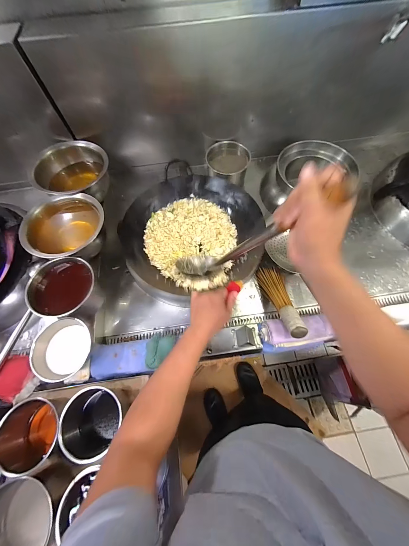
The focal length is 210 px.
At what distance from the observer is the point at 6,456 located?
531mm

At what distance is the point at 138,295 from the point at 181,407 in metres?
0.510

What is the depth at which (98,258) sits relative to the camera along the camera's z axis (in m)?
0.783

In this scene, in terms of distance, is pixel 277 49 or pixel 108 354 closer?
pixel 108 354

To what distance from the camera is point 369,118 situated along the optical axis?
1.031 m

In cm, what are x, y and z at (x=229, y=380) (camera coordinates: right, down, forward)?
(15.4, 66.0, 128.7)

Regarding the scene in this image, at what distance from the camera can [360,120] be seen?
1.048m

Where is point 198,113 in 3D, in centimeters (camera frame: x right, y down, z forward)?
(-2.6, -73.5, 97.0)

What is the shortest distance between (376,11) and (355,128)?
1.341 ft

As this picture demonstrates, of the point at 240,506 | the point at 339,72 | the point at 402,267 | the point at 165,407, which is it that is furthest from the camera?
the point at 339,72

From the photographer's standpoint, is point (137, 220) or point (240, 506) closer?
point (240, 506)

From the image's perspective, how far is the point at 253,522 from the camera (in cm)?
21.2

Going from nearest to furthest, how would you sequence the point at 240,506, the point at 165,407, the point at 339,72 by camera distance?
the point at 240,506
the point at 165,407
the point at 339,72

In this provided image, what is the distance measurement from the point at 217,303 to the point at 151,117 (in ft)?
2.902

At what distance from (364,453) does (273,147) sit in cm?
165.2

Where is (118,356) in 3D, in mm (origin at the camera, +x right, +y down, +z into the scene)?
(-269, 262, 658)

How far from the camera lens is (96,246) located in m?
0.749

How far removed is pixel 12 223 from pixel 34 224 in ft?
0.424

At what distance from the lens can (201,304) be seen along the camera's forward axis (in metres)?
0.477

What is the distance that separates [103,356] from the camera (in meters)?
0.663

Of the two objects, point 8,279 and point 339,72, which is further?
point 339,72

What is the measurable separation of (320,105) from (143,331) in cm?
134.4

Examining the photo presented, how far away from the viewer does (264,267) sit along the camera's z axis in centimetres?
79.5
